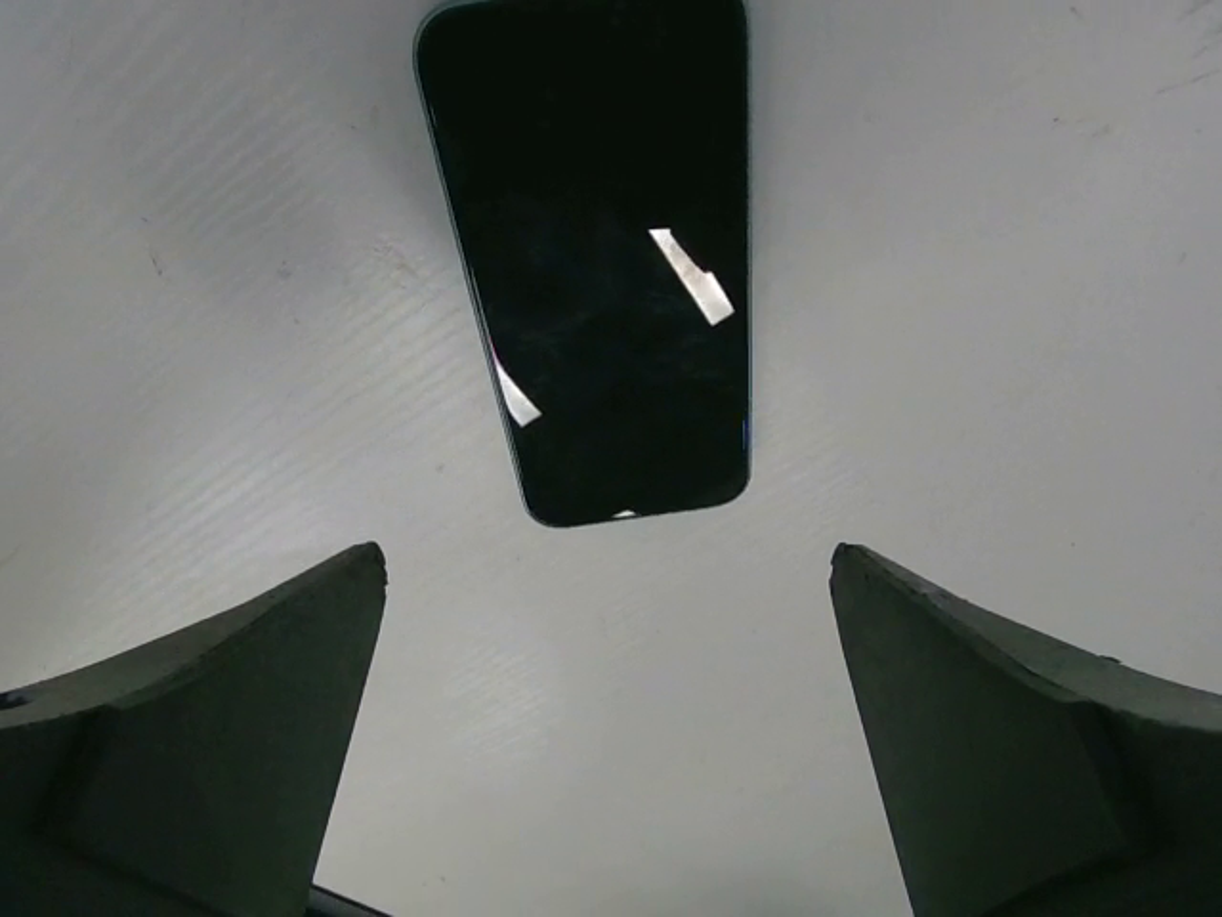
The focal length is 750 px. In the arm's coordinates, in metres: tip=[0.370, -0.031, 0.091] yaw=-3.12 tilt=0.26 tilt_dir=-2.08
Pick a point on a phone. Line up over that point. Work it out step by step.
Phone: pixel (594, 251)
Where the gripper would land: (575, 376)
Gap right in the picture ≈ 0.006 m
Gap up in the picture ≈ 0.036 m
Picture right, in the arm's axes = (cos(yaw), sin(yaw)) = (cos(-3.12), sin(-3.12)) = (-1.000, -0.022)
Picture up, in the arm's axes = (-sin(yaw), cos(yaw)) = (0.022, -1.000)
Move = gap right × picture right + gap up × picture up = 0.006 × (-1.000, -0.022) + 0.036 × (0.022, -1.000) = (-0.005, -0.036) m
New position = tip + move = (0.370, -0.031) + (-0.005, -0.036) = (0.365, -0.067) m
Distance to move = √((-0.005)² + (-0.036)²) = 0.036 m
Lined up to begin with (within 0.02 m)? 0.036 ≥ 0.02, so no
